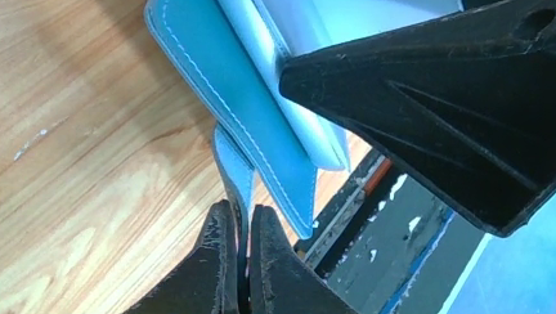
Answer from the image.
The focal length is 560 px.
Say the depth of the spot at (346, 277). Maybe 29.6 cm.
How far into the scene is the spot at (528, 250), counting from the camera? 49.8 cm or so.
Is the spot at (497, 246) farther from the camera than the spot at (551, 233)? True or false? False.
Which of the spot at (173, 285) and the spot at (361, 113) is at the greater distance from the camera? That's the spot at (361, 113).
